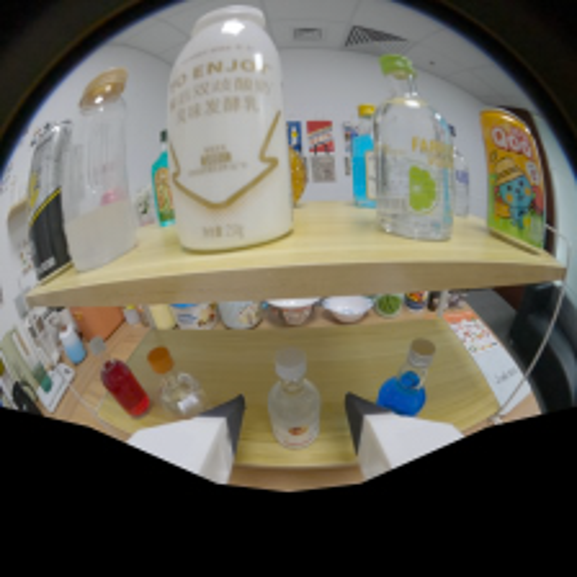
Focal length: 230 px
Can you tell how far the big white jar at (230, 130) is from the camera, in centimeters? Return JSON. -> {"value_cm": 5.8}
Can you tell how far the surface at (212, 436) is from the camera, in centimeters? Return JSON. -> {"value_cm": 7.5}
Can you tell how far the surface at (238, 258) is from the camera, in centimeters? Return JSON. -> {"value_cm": 7.2}
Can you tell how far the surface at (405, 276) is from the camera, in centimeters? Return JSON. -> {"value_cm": 6.2}
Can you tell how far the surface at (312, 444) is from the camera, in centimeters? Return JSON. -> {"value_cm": 15.9}
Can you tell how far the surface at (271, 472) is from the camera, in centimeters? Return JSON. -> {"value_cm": 24.9}
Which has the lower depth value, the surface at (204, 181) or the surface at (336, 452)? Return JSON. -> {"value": "surface at (204, 181)"}
